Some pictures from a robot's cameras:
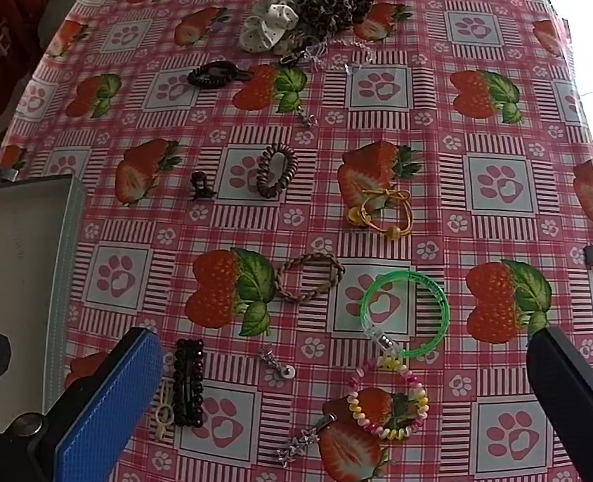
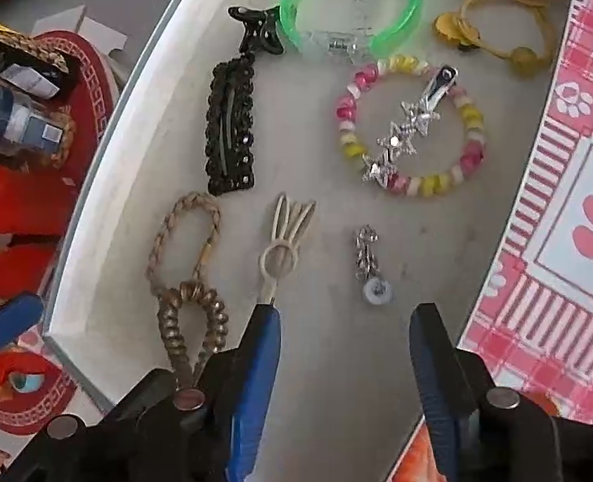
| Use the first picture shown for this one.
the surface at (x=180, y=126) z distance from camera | 0.481 m |
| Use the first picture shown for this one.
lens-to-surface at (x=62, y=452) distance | 0.070 m |
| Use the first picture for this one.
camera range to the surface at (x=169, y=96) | 0.505 m |
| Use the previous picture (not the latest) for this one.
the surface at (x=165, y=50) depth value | 0.544 m |
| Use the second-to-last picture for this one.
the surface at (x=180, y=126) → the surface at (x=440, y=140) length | 0.293 m |
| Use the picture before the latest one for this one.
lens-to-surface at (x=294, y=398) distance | 0.352 m |
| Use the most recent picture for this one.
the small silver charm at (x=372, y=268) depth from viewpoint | 0.190 m |
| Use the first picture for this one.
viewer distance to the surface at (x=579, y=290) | 0.347 m |
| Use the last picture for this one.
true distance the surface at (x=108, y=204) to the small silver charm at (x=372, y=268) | 0.163 m |
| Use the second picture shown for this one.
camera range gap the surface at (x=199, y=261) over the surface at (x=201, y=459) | 0.148 m |
